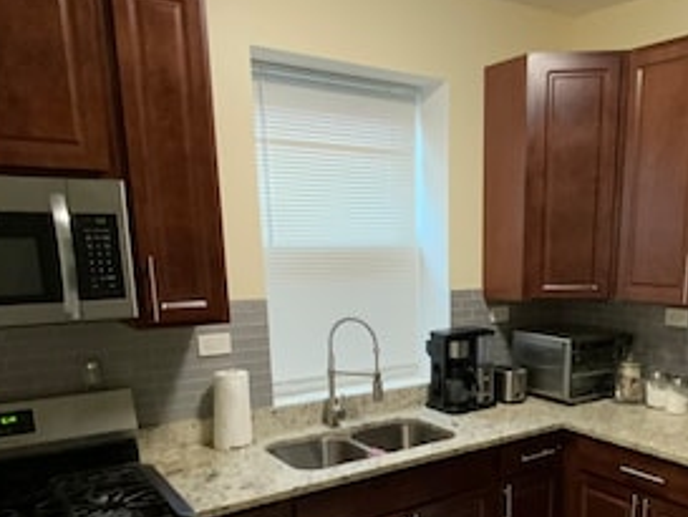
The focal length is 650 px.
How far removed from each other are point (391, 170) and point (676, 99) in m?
1.24

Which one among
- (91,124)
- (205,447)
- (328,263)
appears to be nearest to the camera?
(91,124)

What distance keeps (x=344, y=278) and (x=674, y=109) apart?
4.99 ft

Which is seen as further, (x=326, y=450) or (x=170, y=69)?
(x=326, y=450)

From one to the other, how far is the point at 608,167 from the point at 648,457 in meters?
1.26

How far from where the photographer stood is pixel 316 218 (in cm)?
292

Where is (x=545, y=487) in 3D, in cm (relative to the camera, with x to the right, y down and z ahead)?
(85, 97, 253)

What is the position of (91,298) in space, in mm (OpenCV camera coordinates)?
(-661, 136, 1919)

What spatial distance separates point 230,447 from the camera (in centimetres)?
237

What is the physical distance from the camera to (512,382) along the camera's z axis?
287 centimetres

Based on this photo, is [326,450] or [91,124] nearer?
[91,124]

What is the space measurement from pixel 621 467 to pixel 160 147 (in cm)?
193

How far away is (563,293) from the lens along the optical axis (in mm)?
2839

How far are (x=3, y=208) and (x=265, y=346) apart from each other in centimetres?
102

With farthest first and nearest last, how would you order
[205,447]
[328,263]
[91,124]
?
[328,263] > [205,447] > [91,124]

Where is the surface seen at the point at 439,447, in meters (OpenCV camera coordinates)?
(0.35, 0.69, 2.26)

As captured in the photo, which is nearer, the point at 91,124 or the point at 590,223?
the point at 91,124

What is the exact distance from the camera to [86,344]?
229 cm

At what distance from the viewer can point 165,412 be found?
2.39 meters

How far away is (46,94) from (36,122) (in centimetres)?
8

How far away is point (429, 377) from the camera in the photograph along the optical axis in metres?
3.02

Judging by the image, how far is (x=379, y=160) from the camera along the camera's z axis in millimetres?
3094
